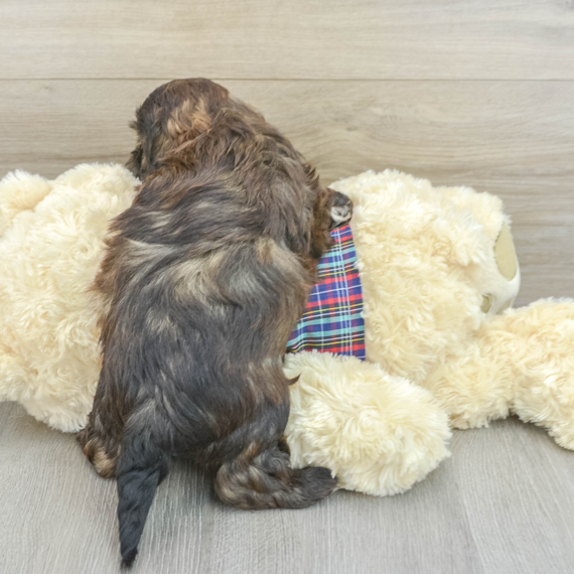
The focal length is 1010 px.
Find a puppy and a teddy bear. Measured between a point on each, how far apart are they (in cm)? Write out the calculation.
Puppy: pixel (207, 304), depth ≈ 56.8 cm
Teddy bear: pixel (334, 395), depth ≈ 59.7 cm
Offset in the image plane ≈ 9.3 cm
Depth offset = 59.7 - 56.8 = 2.9 cm
Total distance = √(offset in the image plane² + depth offset²) = √(9.3² + 2.9²) = 9.7 cm
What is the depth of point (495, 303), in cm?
67.1
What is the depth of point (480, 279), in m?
0.646
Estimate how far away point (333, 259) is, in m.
0.627
